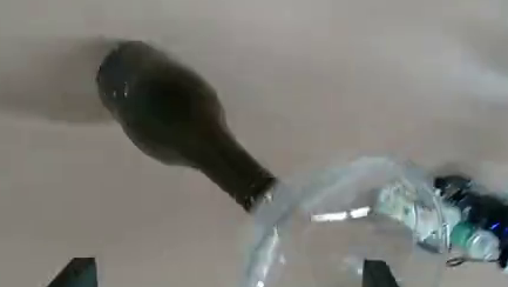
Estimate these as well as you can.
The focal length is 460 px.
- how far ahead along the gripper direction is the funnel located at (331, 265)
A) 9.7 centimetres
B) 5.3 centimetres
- B) 5.3 centimetres
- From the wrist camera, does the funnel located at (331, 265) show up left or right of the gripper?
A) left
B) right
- B) right
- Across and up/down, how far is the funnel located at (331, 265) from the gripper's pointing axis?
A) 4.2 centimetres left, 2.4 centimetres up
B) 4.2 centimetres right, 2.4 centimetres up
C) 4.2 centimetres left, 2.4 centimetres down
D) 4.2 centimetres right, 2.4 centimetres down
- D) 4.2 centimetres right, 2.4 centimetres down
